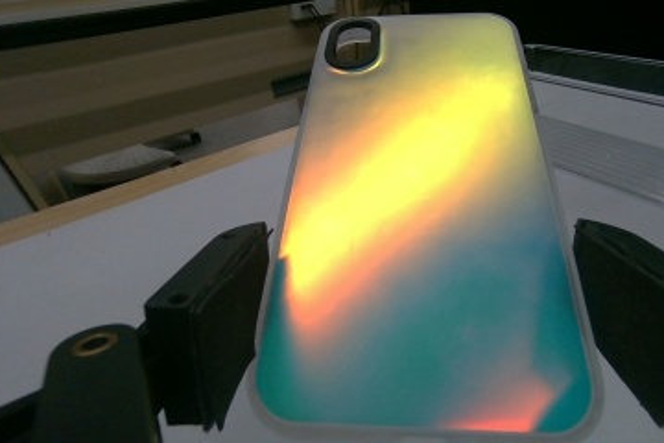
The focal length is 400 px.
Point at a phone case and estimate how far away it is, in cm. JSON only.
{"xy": [425, 333], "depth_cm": 7.8}
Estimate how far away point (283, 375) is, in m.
0.075
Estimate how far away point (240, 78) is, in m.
1.386
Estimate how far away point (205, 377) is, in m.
0.064
